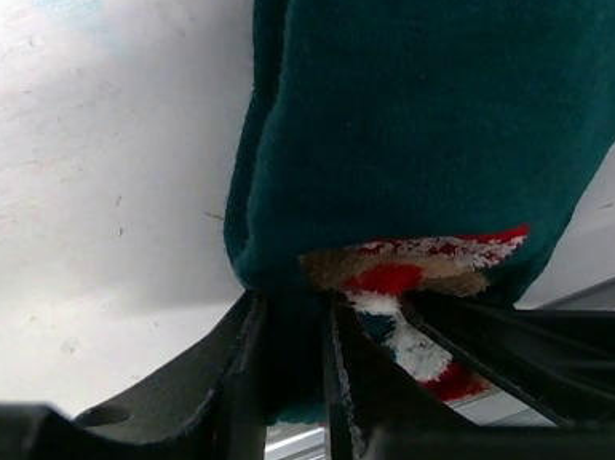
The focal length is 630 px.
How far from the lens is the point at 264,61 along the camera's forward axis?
0.106 metres

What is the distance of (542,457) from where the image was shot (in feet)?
0.108

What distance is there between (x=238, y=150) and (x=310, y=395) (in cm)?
6.7

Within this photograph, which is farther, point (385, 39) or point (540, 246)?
point (540, 246)

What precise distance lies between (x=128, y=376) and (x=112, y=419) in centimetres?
9.4

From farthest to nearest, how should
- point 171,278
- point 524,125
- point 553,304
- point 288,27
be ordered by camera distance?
point 553,304 > point 171,278 > point 524,125 > point 288,27

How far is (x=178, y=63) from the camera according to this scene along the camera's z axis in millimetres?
110

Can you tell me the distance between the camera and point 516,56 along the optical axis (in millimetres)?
110

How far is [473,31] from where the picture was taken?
0.344 feet

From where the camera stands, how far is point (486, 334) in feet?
0.476

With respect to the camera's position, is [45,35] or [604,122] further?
[604,122]

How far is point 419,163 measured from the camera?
0.386ft

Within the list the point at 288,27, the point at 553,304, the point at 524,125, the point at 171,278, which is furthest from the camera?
the point at 553,304

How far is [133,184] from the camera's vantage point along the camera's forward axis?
125 mm

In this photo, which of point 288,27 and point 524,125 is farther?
point 524,125

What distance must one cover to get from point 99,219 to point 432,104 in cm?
7.0

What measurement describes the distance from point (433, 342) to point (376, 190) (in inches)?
2.03

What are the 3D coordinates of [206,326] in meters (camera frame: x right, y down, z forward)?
(-0.025, 0.024, 0.158)

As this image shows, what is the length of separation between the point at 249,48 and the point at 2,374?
0.327ft

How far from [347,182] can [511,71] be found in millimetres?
36

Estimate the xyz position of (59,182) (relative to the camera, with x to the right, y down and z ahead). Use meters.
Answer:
(-0.047, -0.009, 0.120)

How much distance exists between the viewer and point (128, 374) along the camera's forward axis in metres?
0.162

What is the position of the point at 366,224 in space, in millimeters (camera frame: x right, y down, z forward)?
(12, -1, 124)
